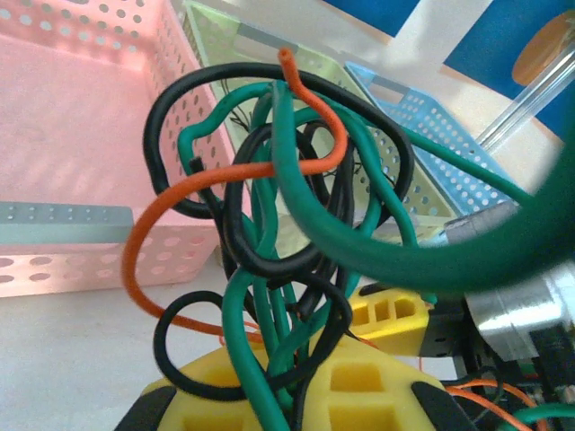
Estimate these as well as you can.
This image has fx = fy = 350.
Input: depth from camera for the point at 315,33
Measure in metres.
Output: 0.510 metres
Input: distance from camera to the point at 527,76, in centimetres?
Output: 70.9 centimetres
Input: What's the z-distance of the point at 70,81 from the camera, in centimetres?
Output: 31.6 centimetres
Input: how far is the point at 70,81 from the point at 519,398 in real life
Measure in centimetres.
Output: 38.9 centimetres
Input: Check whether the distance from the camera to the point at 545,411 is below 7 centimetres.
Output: no
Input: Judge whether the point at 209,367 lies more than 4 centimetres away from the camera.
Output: yes
